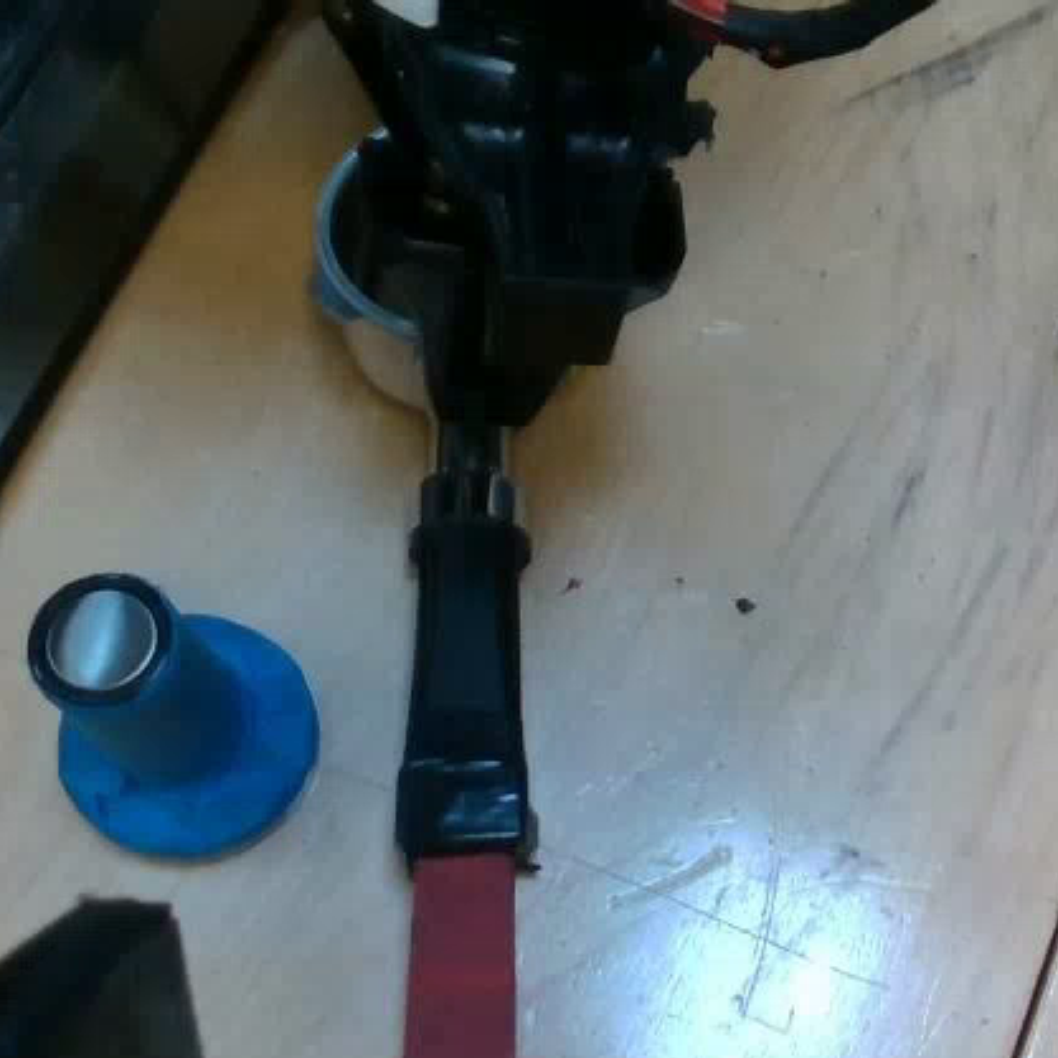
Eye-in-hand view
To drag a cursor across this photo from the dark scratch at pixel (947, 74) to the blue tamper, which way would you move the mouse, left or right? Left.
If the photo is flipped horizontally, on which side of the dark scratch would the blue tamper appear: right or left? Right.
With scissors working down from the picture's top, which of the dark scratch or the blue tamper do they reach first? The dark scratch.
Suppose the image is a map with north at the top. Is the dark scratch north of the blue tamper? Yes.
